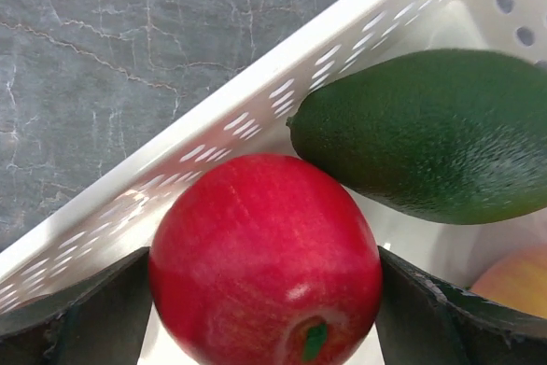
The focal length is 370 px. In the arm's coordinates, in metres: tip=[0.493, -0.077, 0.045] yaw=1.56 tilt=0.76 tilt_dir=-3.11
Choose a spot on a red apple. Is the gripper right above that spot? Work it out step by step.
Red apple: pixel (266, 271)
Going straight down, the gripper lands at: (259, 254)
Error right in the picture ≈ 0.005 m
Error up in the picture ≈ 0.009 m, after correcting for the viewing angle (in raw pixels, the point is below the landing spot)
Picture right, in the arm's axes = (cos(yaw), sin(yaw)) = (cos(1.56), sin(1.56)) = (0.011, 1.000)
Picture up, in the arm's axes = (-sin(yaw), cos(yaw)) = (-1.000, 0.011)
Move = error right * picture right + error up * picture up = 0.005 * (0.011, 1.000) + 0.009 * (-1.000, 0.011) = (-0.009, 0.005) m
Target = tip + move = (0.493, -0.077) + (-0.009, 0.005) = (0.484, -0.072) m
Length of the move = sqrt((-0.009)^2 + 0.005^2) = 0.010 m
Lined up (within 0.02 m)? 0.010 < 0.02, so yes
